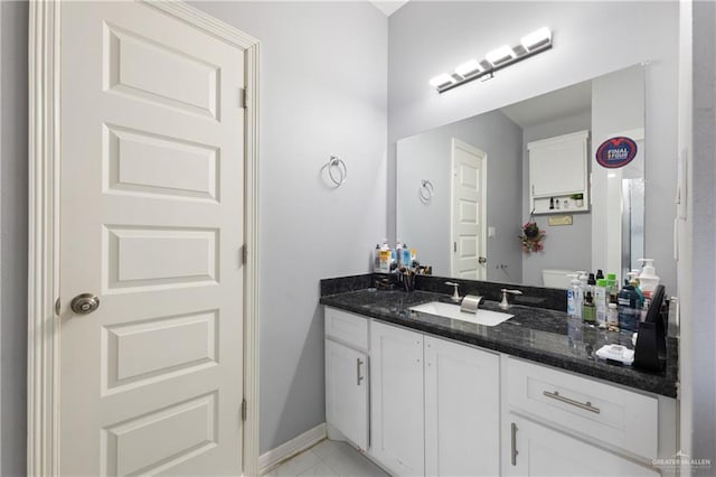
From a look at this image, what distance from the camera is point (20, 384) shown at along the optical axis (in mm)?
1002

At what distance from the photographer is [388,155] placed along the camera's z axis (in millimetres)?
2277

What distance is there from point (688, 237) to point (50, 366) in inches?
68.1

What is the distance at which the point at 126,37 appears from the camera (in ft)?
3.83

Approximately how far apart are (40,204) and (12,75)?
43cm

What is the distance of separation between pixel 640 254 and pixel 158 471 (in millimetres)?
2181

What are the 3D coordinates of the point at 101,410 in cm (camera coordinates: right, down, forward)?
(-96, 64, 112)

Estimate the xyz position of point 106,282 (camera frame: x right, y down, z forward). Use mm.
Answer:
(-943, 166, 1134)

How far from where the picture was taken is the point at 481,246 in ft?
5.82

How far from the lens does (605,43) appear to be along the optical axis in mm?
1346

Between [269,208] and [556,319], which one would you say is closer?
[556,319]

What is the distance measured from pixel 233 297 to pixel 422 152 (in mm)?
1500

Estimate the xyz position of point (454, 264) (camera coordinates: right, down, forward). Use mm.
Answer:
(610, 166, 1903)

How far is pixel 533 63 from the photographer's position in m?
1.56

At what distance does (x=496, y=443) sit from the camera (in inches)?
42.6

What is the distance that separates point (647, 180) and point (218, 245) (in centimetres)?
185

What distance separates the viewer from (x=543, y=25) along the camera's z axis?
1.53m

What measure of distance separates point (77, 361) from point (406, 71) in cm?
236

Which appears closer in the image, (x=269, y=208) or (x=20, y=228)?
(x=20, y=228)

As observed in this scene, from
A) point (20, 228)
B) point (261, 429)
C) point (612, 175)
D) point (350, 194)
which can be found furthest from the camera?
point (350, 194)

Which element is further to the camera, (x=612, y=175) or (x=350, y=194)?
(x=350, y=194)

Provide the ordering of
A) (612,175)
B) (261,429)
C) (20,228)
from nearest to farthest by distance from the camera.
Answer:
(20,228) < (612,175) < (261,429)

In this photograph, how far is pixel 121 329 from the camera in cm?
116
